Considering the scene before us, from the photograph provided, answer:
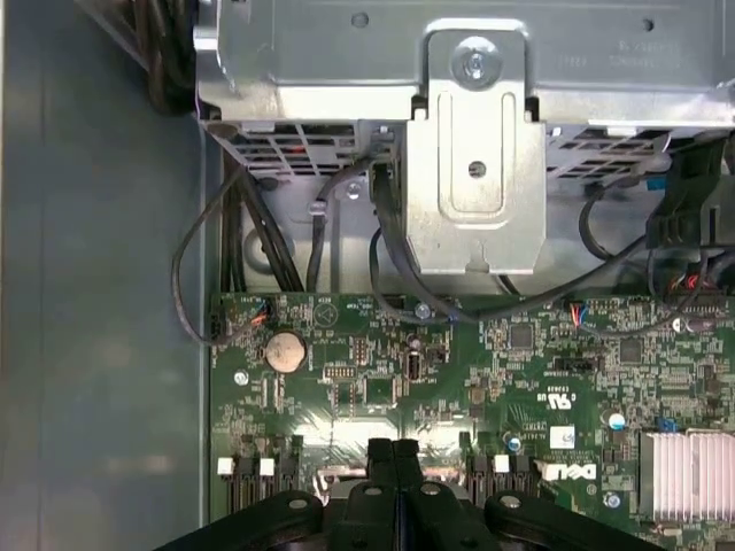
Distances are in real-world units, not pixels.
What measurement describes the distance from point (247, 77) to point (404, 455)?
13.6 cm

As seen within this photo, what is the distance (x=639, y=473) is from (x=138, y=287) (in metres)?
0.259

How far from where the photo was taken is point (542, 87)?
15.8 cm

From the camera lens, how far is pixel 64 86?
12.3cm

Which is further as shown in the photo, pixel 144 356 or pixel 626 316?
pixel 626 316

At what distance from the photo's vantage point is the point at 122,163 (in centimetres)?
15.4

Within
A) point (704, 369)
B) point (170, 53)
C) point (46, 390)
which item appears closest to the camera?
point (46, 390)

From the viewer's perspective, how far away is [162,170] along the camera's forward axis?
0.185 metres

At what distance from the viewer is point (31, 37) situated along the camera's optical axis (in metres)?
0.112

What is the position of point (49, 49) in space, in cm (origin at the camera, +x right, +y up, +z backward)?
(-8.2, 6.0, -11.8)

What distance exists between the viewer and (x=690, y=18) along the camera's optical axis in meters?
0.156

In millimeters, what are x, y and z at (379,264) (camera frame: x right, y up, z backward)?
(8, 9, -251)

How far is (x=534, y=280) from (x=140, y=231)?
0.196 meters

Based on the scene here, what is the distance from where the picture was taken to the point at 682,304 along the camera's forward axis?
0.747 feet

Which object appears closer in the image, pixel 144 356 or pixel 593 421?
pixel 144 356

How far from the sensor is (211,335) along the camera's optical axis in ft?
0.750

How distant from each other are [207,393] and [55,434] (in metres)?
0.119

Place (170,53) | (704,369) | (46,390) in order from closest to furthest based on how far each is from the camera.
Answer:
(46,390)
(170,53)
(704,369)

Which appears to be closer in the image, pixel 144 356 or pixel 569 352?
pixel 144 356

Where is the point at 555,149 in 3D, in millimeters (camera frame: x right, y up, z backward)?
(81, 55, -192)

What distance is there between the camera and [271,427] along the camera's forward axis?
238 millimetres

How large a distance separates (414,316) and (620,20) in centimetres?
15.0

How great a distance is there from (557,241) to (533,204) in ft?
0.353
